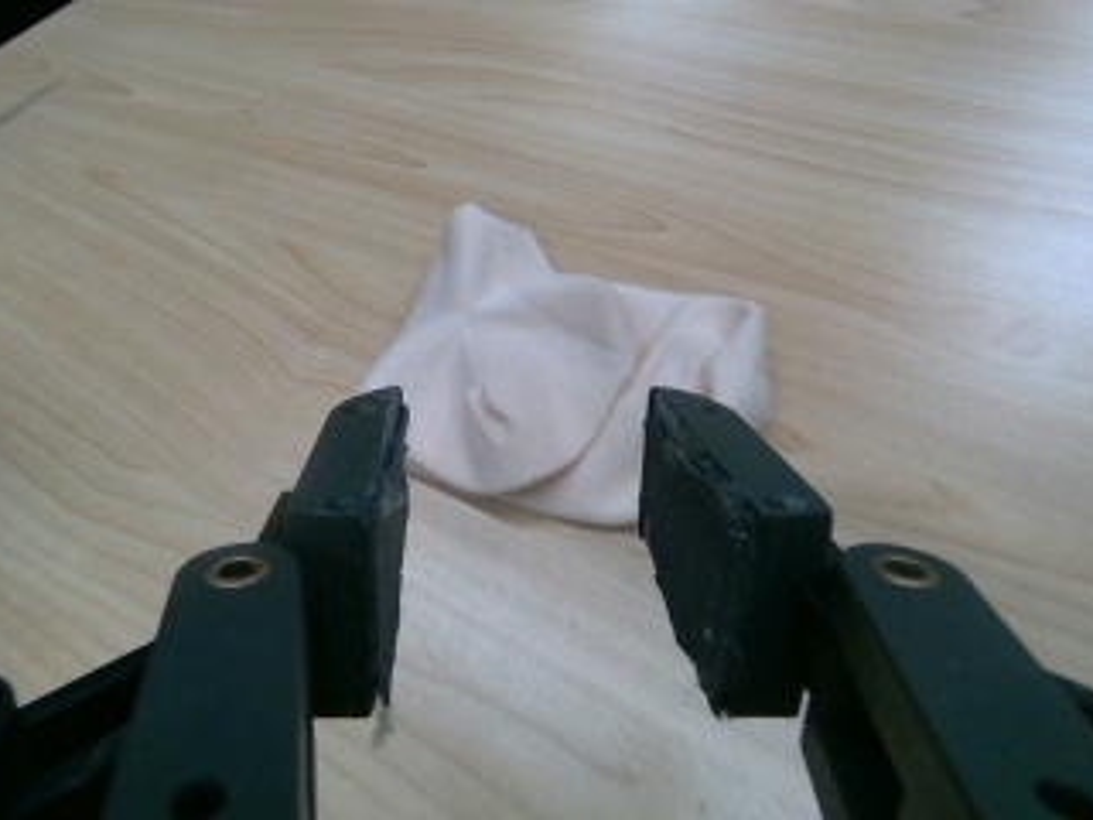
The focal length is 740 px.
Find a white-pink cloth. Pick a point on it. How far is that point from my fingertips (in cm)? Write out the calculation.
Where the fingertips would meet: pixel (524, 466), depth ≈ 11.2 cm
White-pink cloth: pixel (524, 360), depth ≈ 19.8 cm
Ahead = object depth - fingertip depth = 19.8 - 11.2 = 8.6 cm
Right of the fingertips ≈ 0.7 cm
Down from the fingertips ≈ -2.2 cm
Total distance = √(ahead² + right² + down²) = √(8.6² + 0.7² + (-2.2)²) = 8.9 cm
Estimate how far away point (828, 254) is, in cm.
22.4
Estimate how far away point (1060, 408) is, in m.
0.182
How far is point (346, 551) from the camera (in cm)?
7.3
